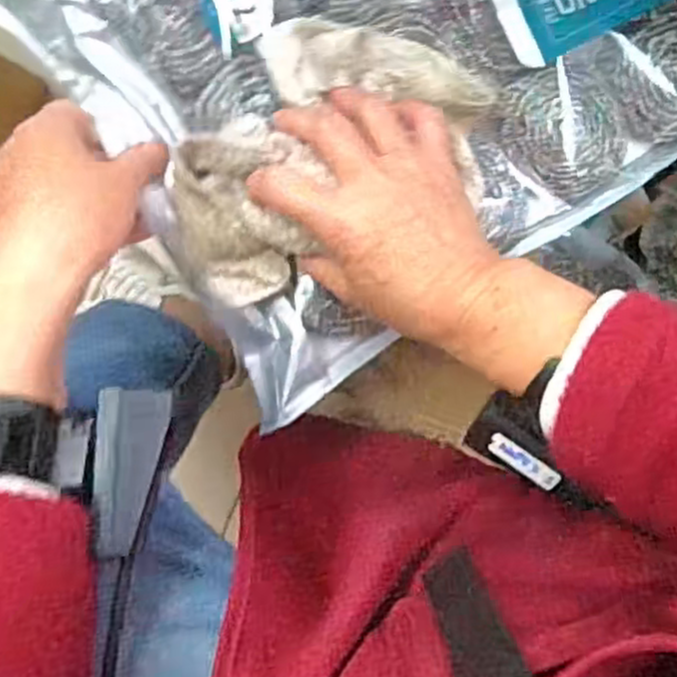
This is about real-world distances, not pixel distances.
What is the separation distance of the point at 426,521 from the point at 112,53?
0.331 m

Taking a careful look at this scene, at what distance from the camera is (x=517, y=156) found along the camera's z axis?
43.9cm

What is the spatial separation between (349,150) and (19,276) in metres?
0.152

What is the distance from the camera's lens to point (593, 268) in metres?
0.673

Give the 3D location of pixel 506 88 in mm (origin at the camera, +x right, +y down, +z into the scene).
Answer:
(99, -147, 427)

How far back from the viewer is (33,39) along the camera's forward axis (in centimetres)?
41.6

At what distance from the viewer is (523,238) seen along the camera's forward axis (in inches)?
17.74

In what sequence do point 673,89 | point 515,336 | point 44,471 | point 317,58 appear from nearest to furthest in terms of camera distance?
point 44,471, point 515,336, point 317,58, point 673,89

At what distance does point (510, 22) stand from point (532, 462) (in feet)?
0.795

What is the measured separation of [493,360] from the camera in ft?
1.152

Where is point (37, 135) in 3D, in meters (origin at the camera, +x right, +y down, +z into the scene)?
(-0.137, -0.095, 0.360)

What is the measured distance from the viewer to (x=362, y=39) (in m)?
0.388

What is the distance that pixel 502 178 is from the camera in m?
0.441

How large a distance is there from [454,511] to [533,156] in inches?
9.13

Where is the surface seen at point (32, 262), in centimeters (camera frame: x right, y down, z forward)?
(-12.5, -3.3, 32.9)

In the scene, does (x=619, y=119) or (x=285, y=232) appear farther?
(x=619, y=119)

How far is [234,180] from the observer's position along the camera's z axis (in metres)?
0.399

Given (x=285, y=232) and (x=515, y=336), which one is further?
(x=285, y=232)

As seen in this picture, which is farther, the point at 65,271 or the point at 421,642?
the point at 421,642

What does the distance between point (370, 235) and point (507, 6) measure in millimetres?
168

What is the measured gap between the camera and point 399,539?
1.579ft

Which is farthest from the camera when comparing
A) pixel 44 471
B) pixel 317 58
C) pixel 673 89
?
pixel 673 89

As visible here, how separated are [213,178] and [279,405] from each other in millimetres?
129
